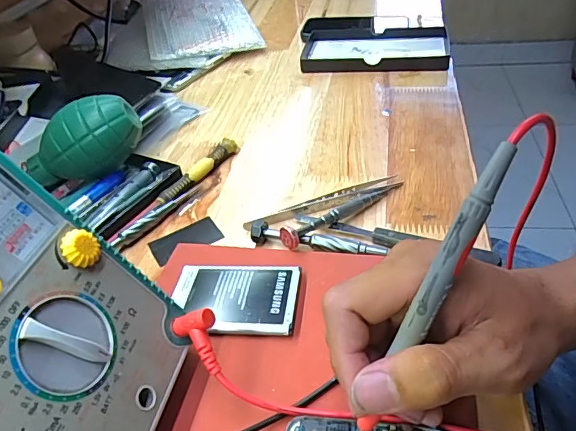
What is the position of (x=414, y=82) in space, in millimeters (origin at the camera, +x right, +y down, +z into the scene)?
(149, -155, 539)

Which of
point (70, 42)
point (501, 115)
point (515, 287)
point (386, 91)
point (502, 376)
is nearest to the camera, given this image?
point (502, 376)

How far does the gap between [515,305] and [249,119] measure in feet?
1.190

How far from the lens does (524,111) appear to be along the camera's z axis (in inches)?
81.49

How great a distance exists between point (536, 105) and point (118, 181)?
2206 mm

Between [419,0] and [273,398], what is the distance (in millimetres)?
950

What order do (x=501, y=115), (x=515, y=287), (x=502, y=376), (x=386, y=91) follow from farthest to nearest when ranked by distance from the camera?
(x=501, y=115) → (x=386, y=91) → (x=515, y=287) → (x=502, y=376)

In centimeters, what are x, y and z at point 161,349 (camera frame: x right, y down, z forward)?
(-6.3, 6.7, 23.2)

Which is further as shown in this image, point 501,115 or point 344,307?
point 501,115

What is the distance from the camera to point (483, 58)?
2268 millimetres

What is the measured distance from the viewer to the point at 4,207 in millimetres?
202

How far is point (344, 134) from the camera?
45.0 centimetres

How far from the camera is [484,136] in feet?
6.201

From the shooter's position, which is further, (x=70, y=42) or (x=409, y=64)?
(x=70, y=42)

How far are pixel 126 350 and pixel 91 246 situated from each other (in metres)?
0.050

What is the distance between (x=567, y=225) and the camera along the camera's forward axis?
1.359m

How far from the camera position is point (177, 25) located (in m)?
0.670

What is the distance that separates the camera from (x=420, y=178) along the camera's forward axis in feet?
1.265

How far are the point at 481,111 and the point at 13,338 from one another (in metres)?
2.187

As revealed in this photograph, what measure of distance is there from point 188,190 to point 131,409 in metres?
0.226

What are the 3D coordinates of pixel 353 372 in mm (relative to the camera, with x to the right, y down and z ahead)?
(26, 62, 181)

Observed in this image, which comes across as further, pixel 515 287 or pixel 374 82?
pixel 374 82

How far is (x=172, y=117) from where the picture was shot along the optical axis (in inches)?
19.52
